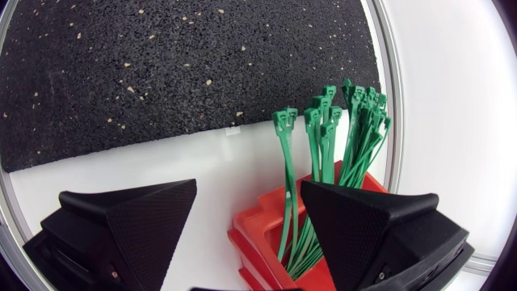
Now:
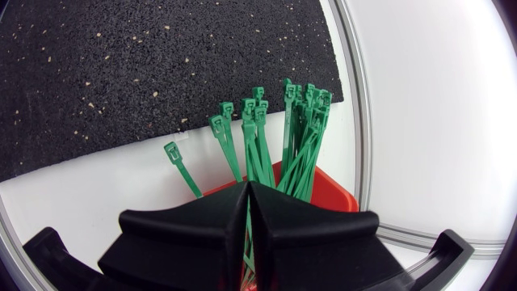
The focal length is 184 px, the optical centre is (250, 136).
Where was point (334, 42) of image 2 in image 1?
[374, 44]
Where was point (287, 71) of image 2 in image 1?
[336, 70]
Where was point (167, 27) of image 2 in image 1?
[221, 11]
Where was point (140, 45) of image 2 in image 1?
[191, 27]
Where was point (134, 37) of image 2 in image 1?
[184, 18]
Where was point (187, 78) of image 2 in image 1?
[244, 68]
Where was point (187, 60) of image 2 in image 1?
[243, 48]
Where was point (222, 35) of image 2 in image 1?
[278, 26]
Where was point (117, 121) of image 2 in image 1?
[162, 110]
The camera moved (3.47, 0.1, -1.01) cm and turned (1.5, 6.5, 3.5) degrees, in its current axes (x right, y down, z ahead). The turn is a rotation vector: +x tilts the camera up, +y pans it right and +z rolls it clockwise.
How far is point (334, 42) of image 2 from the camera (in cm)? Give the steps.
Match in image 1: (374, 44)
Lens distortion: too large to triangulate
Depth by eye ≈ 34.7 cm
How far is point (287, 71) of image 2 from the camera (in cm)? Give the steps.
Match in image 1: (336, 70)
Lens distortion: too large to triangulate
Depth by eye ≈ 24.2 cm
